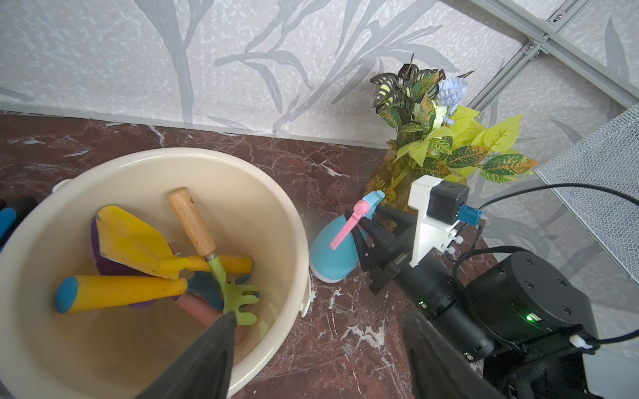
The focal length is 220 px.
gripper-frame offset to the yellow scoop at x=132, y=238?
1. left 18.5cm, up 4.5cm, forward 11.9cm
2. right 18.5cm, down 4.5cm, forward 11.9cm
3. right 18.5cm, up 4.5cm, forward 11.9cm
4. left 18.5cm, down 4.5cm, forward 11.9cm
4
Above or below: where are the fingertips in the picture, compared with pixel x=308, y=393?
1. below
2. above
2
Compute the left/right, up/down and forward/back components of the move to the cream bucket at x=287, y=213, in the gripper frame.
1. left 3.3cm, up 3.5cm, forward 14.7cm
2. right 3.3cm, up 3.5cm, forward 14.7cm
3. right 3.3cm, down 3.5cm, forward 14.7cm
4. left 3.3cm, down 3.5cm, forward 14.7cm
4
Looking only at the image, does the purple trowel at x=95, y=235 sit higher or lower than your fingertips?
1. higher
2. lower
1
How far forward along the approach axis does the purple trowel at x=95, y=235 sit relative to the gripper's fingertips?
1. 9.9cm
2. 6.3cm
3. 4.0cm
1
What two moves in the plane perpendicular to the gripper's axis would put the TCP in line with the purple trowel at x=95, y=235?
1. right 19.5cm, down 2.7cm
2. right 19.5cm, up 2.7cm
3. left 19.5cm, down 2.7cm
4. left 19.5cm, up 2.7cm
3
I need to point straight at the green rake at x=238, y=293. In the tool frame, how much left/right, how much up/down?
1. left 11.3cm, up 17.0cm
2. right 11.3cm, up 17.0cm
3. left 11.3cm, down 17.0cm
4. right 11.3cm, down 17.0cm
3
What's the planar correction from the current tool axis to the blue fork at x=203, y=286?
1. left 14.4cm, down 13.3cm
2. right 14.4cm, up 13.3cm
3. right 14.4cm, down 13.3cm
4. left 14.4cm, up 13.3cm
1
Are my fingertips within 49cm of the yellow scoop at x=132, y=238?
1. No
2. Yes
2
